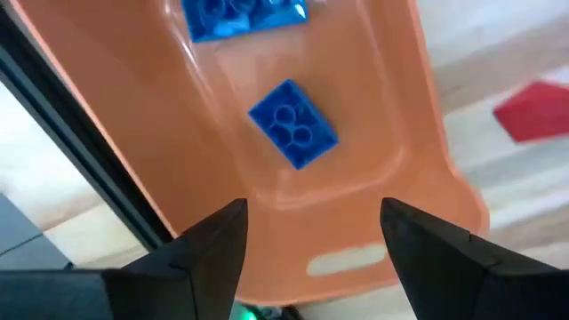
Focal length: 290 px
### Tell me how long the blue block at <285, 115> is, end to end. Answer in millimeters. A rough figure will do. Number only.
50

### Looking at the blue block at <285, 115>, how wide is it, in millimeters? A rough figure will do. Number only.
33

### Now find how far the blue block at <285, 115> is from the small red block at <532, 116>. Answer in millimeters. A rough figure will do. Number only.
152

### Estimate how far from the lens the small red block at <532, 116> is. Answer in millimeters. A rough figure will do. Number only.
176

